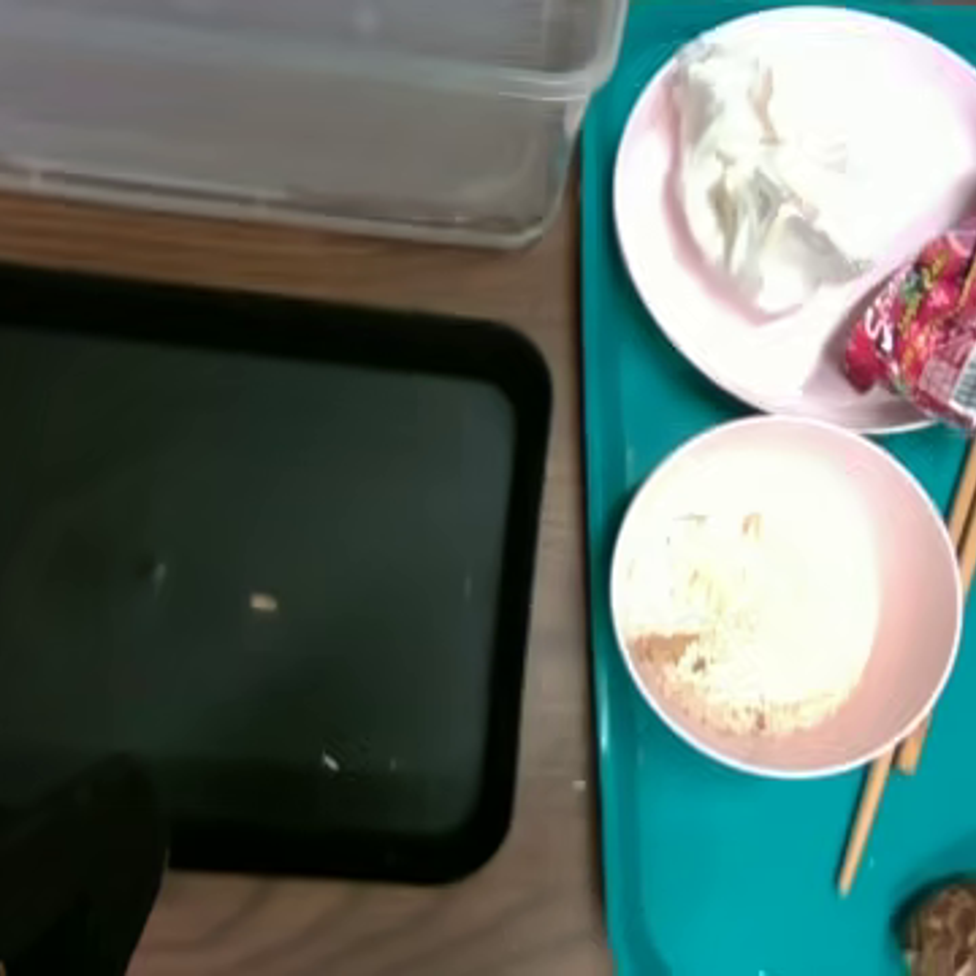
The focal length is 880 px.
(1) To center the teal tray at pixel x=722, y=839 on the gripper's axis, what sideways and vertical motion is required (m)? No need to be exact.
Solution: The sideways and vertical offset from the gripper's axis to the teal tray at pixel x=722, y=839 is 0.05 metres to the right and 0.18 metres down.
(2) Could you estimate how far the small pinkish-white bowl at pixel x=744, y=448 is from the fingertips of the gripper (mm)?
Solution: Roughly 229 millimetres.
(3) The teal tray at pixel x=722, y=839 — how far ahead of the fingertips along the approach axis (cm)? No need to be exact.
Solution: 16 centimetres along the approach axis.
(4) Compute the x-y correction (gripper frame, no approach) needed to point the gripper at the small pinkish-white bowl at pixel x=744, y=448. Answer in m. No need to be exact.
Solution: The gripper should go 0.06 metres to the right and 0.05 metres down.
